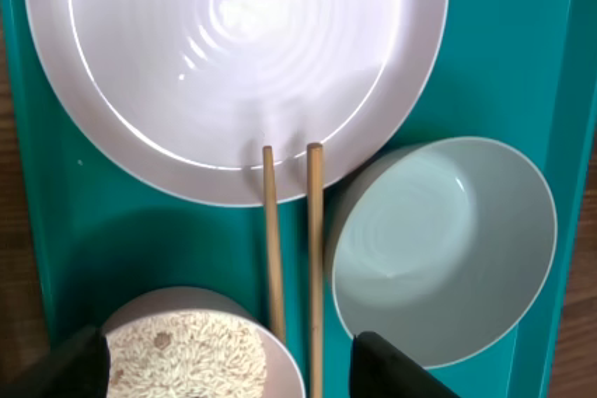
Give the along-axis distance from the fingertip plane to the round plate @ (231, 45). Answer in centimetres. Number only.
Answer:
15
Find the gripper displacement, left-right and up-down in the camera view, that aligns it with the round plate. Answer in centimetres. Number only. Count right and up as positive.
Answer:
(0, 4)
